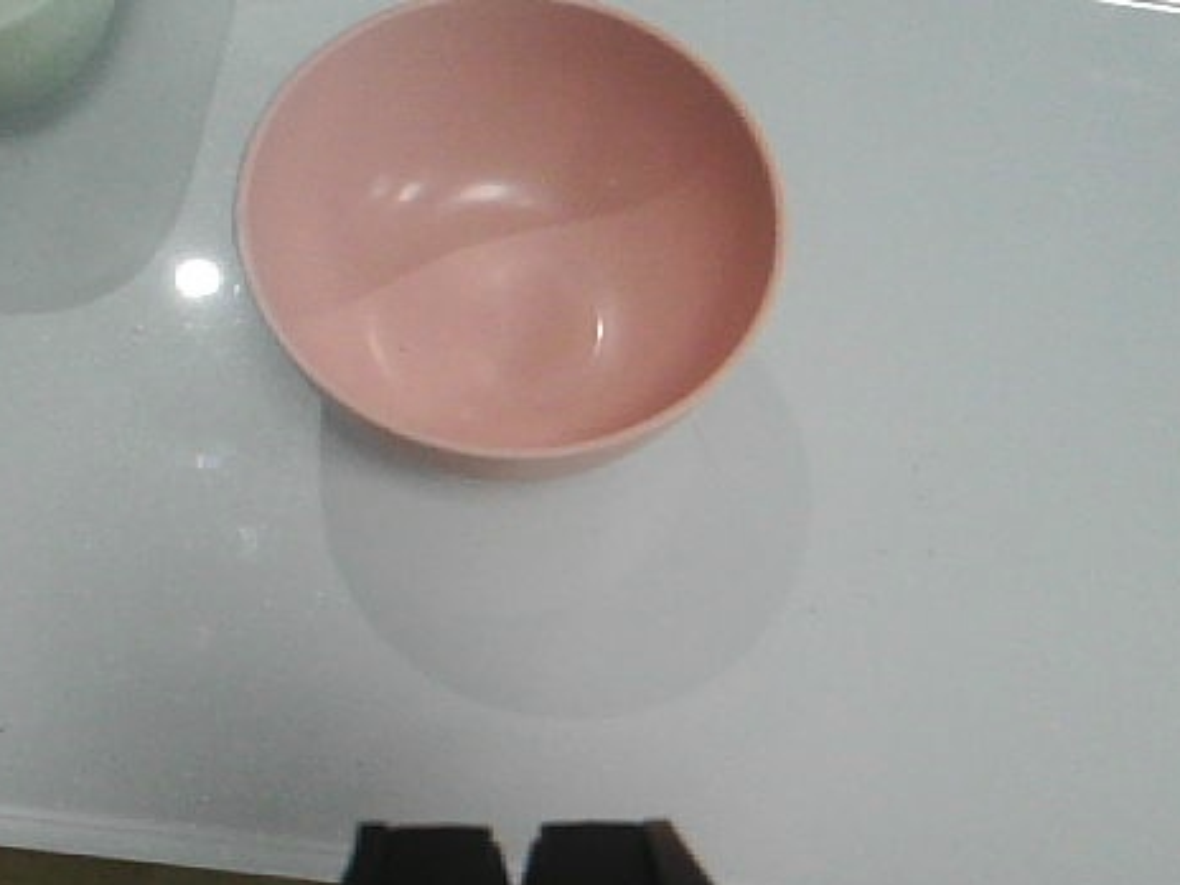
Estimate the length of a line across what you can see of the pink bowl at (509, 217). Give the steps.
Physical size ≈ 13.2 cm
Edge pixels: (240, 230), (779, 230)
Size in pixels = 779 - 240 = 539 px
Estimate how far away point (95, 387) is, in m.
0.350
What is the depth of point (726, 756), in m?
0.322
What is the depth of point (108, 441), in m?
0.344
